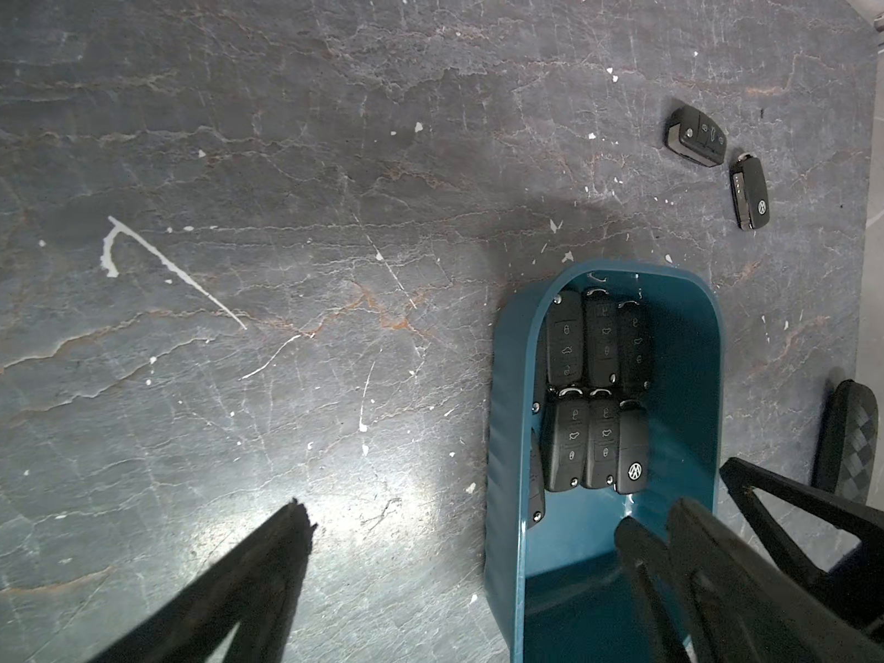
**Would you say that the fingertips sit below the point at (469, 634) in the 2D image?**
No.

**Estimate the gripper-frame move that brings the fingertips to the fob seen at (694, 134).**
0.172 m right, 0.076 m up, 0.280 m forward.

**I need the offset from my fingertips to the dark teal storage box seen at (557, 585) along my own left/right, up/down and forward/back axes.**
0.051 m right, 0.201 m down, 0.099 m forward.

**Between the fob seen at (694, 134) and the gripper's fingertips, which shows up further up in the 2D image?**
The fob seen at (694, 134).

